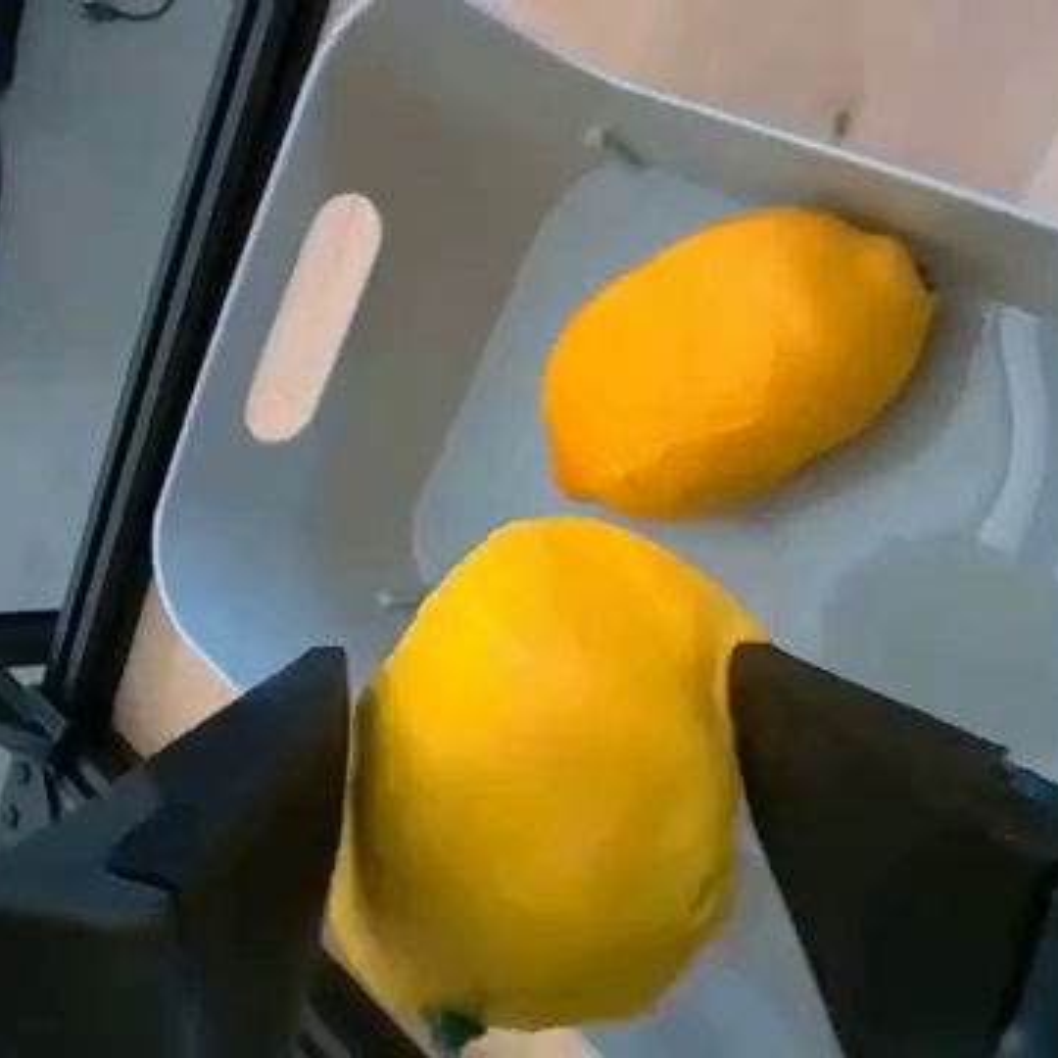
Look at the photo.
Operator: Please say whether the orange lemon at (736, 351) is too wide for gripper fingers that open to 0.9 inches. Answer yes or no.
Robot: yes
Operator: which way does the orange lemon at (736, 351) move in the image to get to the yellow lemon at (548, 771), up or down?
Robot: down
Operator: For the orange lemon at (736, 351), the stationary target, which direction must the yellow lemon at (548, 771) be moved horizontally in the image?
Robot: right
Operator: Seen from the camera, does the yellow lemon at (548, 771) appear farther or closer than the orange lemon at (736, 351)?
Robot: closer
